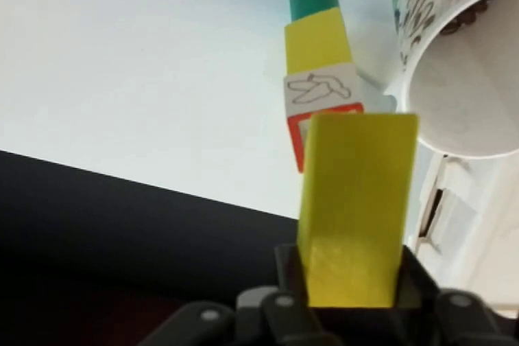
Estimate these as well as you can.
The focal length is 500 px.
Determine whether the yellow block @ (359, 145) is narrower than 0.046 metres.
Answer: Yes
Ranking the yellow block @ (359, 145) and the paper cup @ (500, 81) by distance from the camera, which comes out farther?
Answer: The paper cup is deeper.
